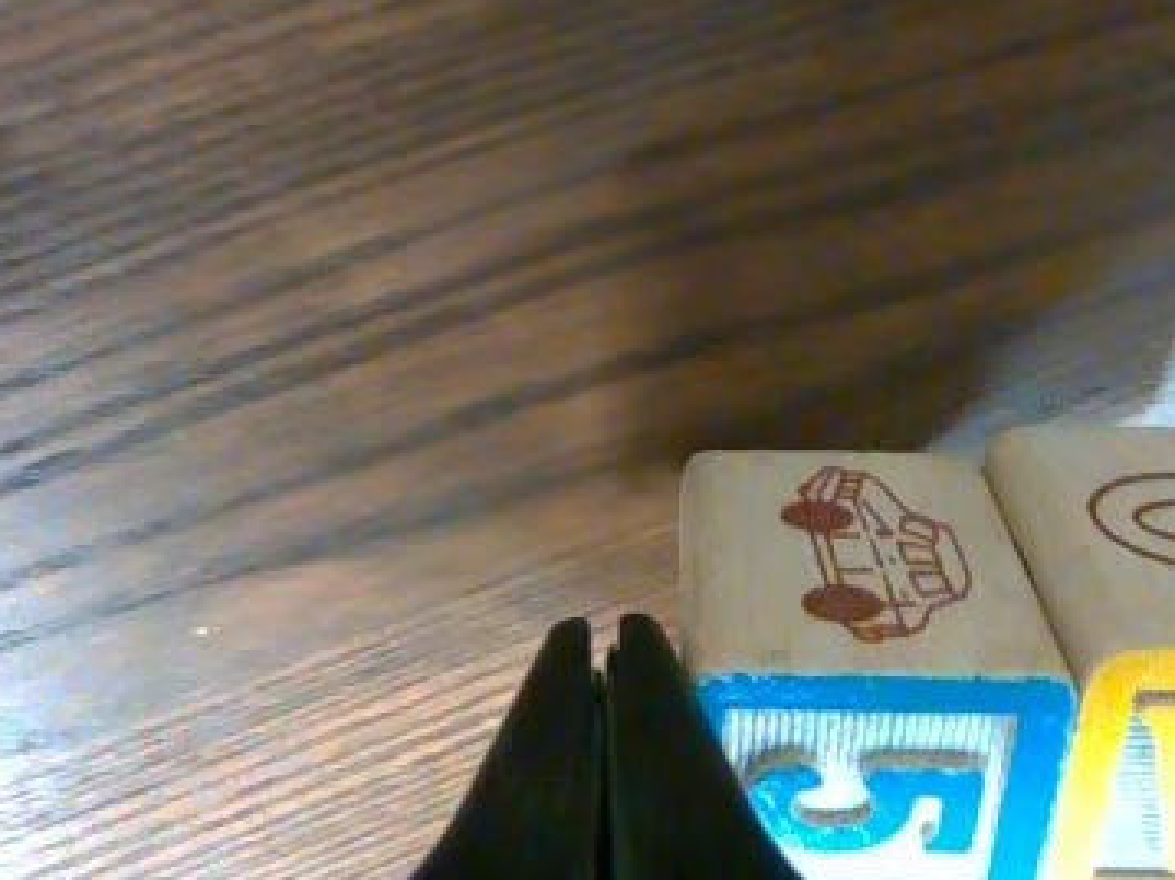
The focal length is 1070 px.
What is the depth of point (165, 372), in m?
0.092
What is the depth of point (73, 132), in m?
0.082
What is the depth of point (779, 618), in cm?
8.4
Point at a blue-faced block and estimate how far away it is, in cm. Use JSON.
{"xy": [868, 641], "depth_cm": 8.2}
